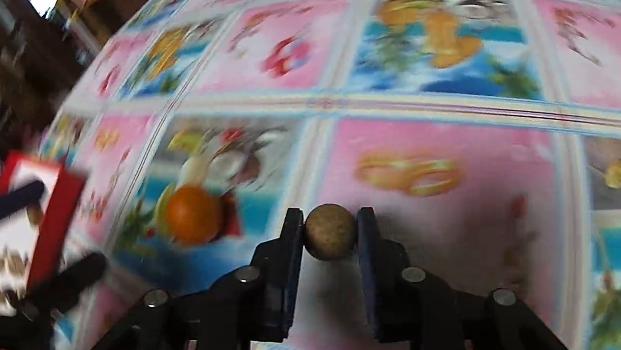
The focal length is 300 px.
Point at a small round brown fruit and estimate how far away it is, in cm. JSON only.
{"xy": [330, 231], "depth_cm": 11.2}
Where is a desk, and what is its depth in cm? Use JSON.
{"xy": [454, 123], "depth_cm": 15.4}
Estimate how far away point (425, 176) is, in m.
0.14
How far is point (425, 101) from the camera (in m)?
0.17
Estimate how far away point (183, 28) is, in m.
0.33
